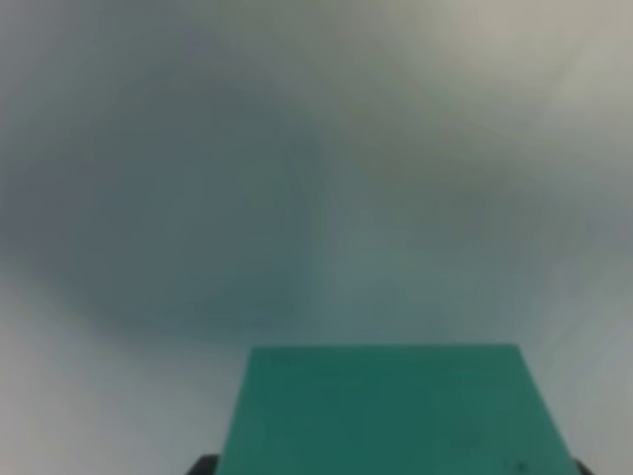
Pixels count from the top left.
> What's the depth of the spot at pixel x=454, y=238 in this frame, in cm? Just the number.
14.9
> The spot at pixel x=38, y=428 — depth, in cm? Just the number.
16.9
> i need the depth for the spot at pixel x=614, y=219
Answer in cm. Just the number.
14.6
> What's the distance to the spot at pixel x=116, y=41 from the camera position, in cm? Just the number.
13.7
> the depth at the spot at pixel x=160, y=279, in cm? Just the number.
15.5
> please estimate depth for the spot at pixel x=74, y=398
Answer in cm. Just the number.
16.6
